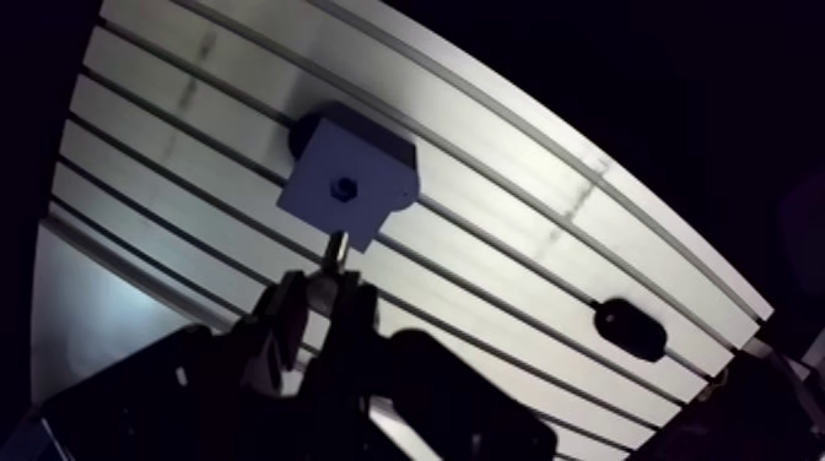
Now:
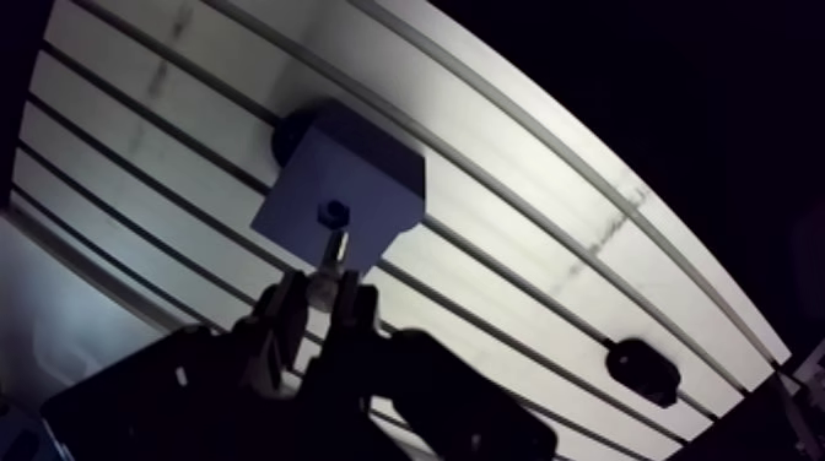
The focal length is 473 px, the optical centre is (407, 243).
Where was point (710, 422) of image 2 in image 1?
[703, 382]
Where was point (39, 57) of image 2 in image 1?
[79, 80]
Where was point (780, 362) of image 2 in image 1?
[764, 318]
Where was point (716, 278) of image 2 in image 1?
[685, 237]
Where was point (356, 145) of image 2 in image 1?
[359, 132]
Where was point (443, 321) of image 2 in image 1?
[441, 290]
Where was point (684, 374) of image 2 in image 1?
[670, 332]
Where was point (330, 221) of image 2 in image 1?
[342, 195]
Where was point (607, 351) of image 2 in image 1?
[594, 311]
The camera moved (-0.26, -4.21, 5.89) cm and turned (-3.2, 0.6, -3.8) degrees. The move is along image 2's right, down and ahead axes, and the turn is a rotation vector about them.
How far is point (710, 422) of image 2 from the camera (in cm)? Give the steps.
Match in image 1: (703, 382)
Lens distortion: too large to triangulate
Depth ≈ 45.6 cm
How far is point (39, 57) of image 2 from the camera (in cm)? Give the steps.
Match in image 1: (79, 80)
Lens distortion: too large to triangulate
Depth ≈ 27.6 cm
